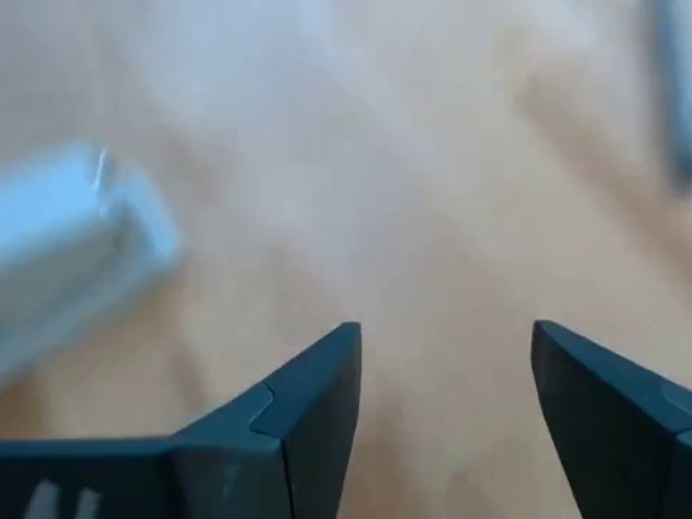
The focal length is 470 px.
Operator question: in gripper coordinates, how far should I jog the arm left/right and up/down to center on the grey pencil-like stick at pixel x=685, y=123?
84 millimetres right, 44 millimetres up
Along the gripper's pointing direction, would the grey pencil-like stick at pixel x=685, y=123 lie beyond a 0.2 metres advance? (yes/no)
no
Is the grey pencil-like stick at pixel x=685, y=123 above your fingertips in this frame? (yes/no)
yes
